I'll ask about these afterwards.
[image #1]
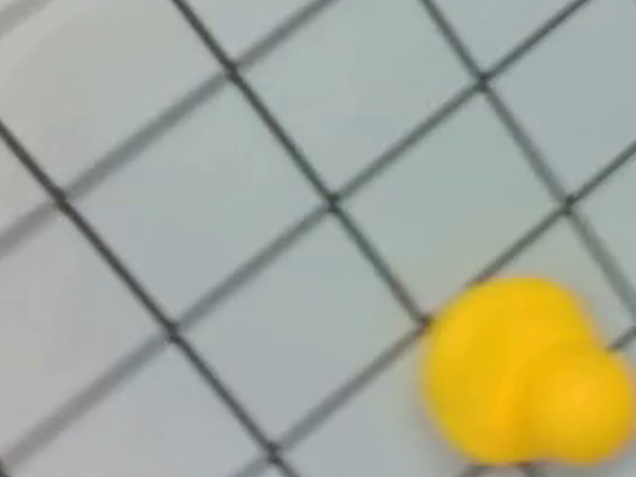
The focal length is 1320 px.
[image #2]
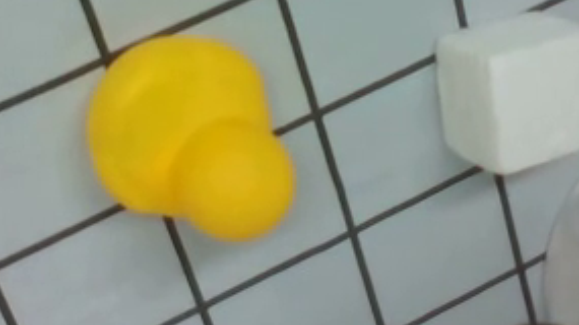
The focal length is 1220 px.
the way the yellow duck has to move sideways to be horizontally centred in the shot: right.
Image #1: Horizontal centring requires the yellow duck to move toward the left.
